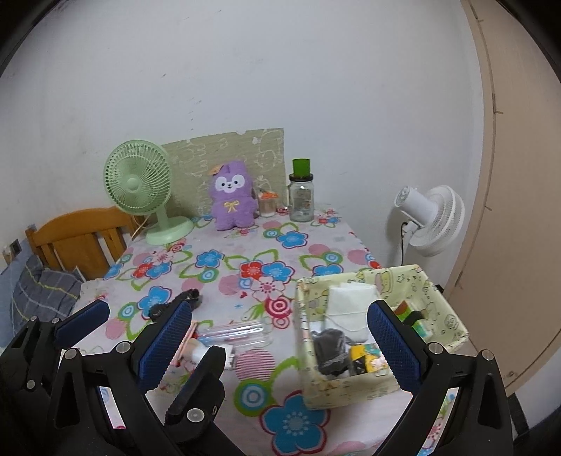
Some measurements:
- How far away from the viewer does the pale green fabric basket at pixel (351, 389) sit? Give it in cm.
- I'd say 15 centimetres.
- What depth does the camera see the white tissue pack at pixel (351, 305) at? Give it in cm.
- Depth: 27 centimetres.
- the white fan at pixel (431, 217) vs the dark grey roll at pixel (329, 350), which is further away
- Looks like the white fan.
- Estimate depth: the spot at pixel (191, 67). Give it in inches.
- The camera is 20 inches from the spot at pixel (191, 67).
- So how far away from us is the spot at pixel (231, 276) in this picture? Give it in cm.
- Roughly 45 centimetres from the viewpoint.
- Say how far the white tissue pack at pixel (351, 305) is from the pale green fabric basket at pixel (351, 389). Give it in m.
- I'd say 0.13 metres.
